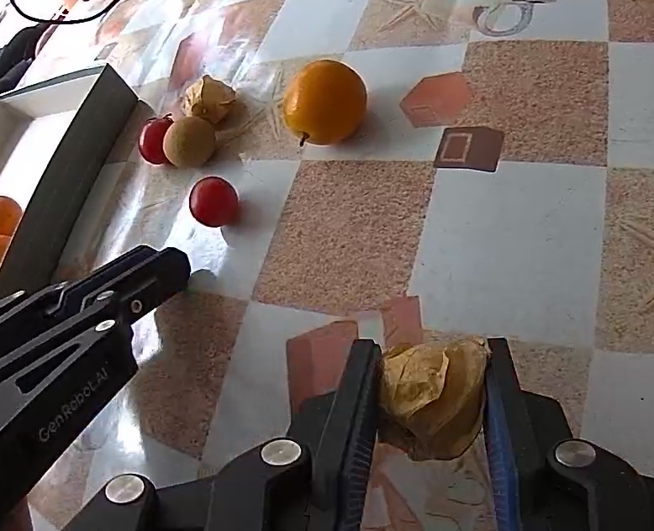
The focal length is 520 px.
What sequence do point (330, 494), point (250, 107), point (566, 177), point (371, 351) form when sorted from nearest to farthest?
point (330, 494), point (371, 351), point (566, 177), point (250, 107)

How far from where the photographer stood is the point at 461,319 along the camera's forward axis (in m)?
0.162

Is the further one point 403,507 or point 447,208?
point 447,208

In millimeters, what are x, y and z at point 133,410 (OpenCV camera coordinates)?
(-86, 63, 210)

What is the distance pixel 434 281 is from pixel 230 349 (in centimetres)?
8.3

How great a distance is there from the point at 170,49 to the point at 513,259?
0.287 m

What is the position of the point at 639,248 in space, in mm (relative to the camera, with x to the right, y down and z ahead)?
(98, -4, 143)

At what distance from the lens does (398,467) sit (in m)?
0.152

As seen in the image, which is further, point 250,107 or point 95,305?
point 250,107

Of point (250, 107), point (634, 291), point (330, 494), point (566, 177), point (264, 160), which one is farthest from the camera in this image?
point (250, 107)

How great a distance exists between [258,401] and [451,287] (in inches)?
3.17

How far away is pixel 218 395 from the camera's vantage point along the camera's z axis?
193 mm

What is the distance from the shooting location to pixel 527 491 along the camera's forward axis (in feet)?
0.222

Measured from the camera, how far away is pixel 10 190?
361 mm

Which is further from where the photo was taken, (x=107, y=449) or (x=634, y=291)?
(x=107, y=449)

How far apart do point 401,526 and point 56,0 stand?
7.070 feet

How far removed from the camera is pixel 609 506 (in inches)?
2.32

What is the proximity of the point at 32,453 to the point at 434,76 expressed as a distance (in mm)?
207

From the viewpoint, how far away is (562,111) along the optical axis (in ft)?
0.577

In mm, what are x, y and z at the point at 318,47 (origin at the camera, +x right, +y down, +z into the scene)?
(-8, -114, 257)

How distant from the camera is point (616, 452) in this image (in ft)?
0.405

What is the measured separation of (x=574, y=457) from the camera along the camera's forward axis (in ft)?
0.229
